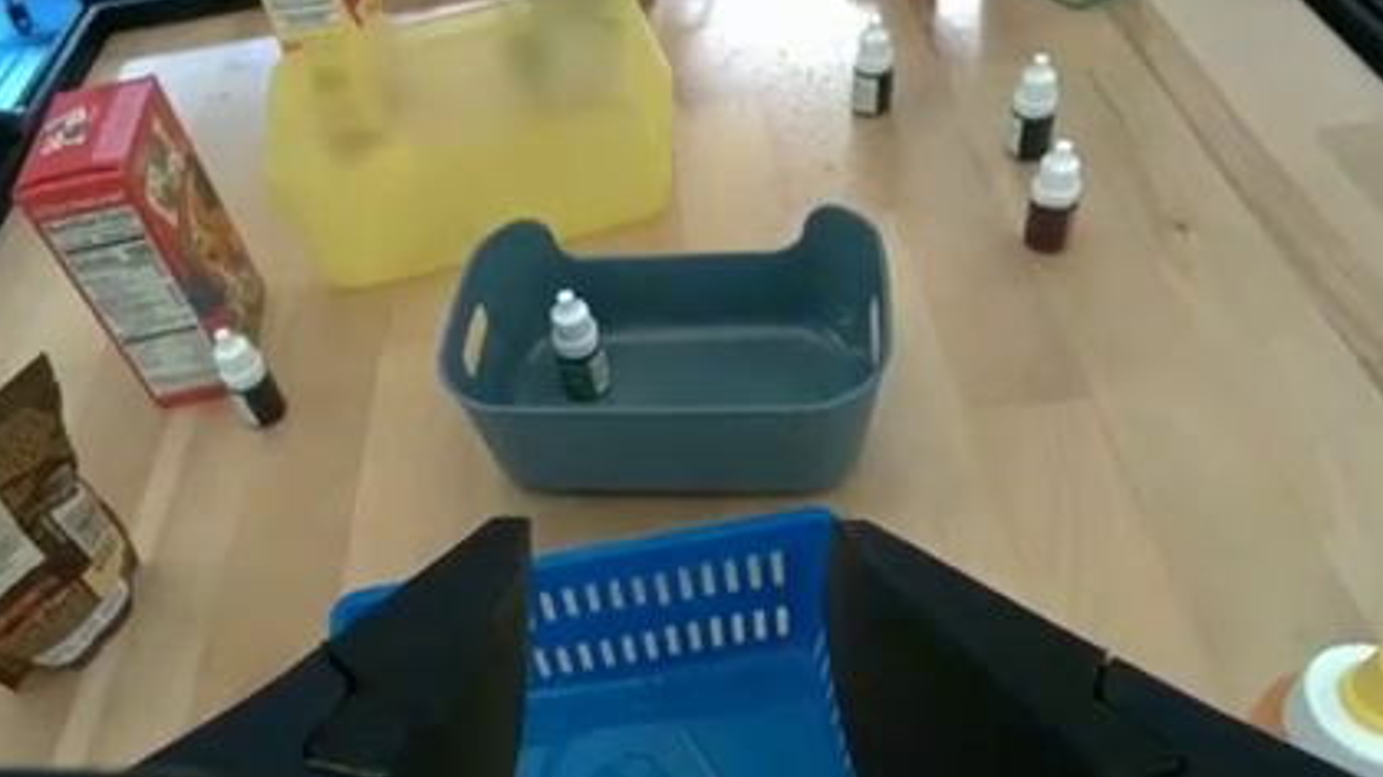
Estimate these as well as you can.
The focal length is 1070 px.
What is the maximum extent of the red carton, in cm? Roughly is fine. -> 14 cm
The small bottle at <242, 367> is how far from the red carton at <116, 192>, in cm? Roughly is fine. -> 8 cm
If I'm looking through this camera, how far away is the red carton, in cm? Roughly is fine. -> 39 cm
